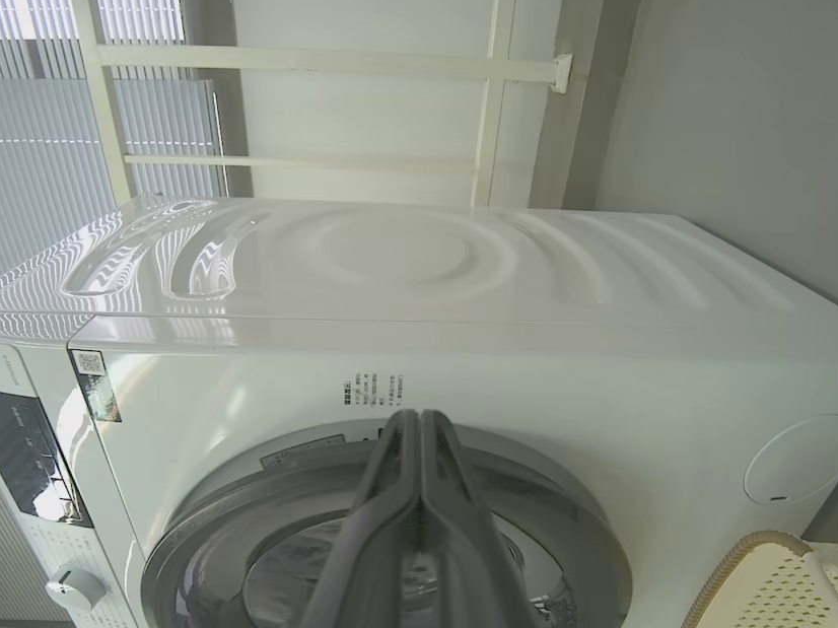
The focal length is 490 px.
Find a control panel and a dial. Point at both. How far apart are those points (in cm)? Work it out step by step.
Control panel: at (20, 449), depth ≈ 39.5 cm
Dial: at (75, 589), depth ≈ 45.6 cm
Offset across the image ≈ 14.6 cm
Depth offset = 45.6 - 39.5 = 6.1 cm
Total distance = sqrt(offset across the image^2 + depth offset^2) = sqrt(14.6^2 + 6.1^2) = 15.8 cm
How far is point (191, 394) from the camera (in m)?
0.37
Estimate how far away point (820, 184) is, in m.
0.51
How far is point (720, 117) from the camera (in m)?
0.67
